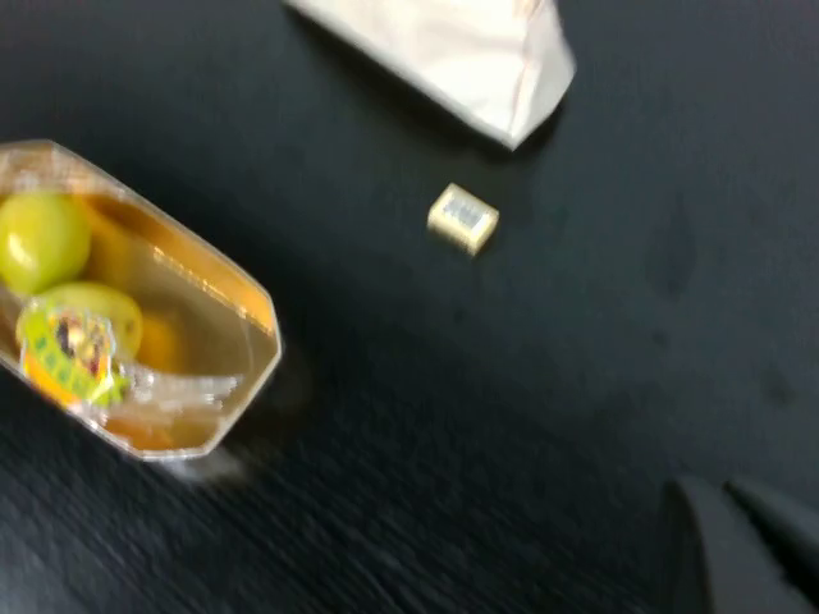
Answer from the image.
Prompt: Edge to edge, how wide is the eraser in cm?
Response: 3.7cm

Prompt: how far away is the eraser @ x=462, y=218 from the case @ x=460, y=53
In cm, please.
Response: 9.7cm

Prompt: The case is how far from the camera in cm?
Response: 45.2cm

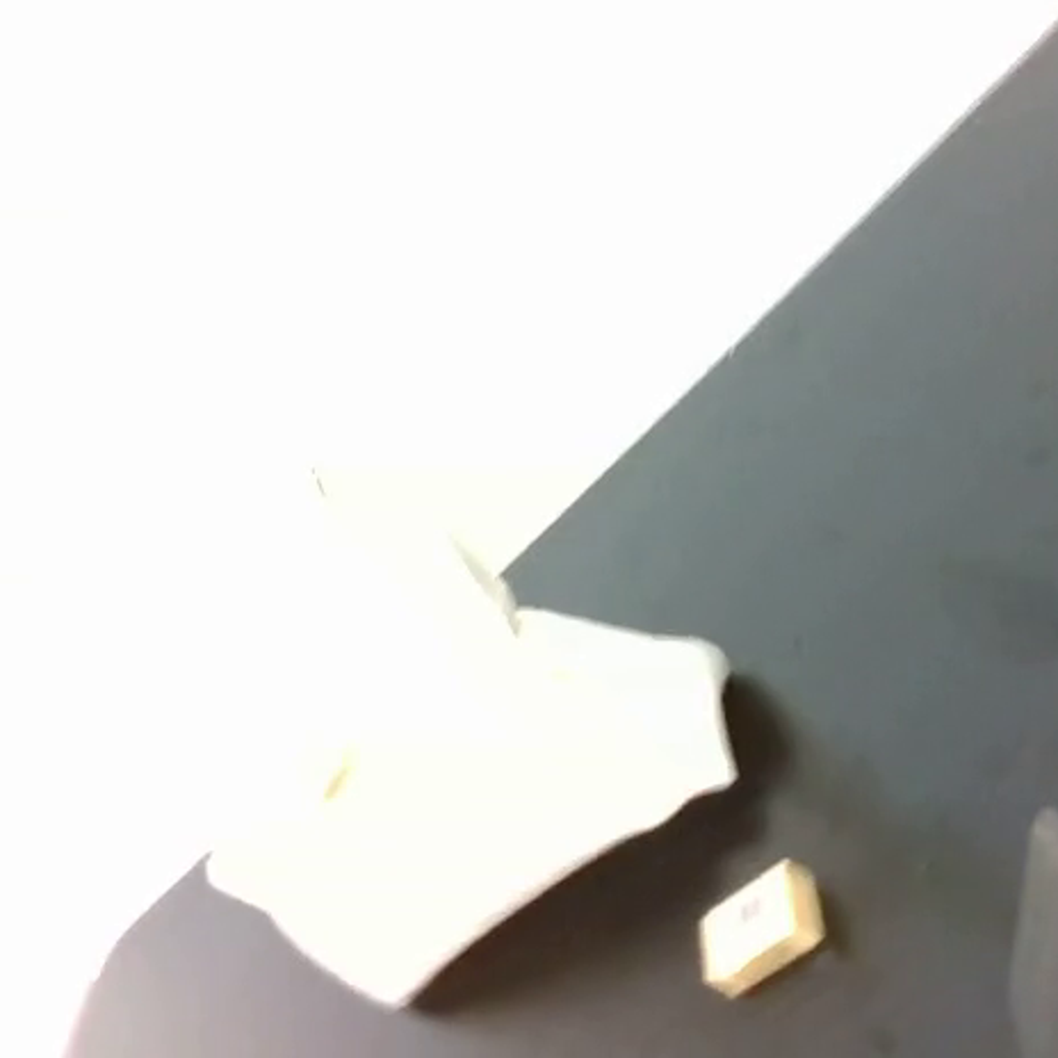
Prompt: how far away is the eraser @ x=762, y=926 from the pencil case @ x=489, y=808
In cm, please.
Response: 11.9cm

Prompt: The eraser is how far from the camera in cm?
Response: 40.2cm

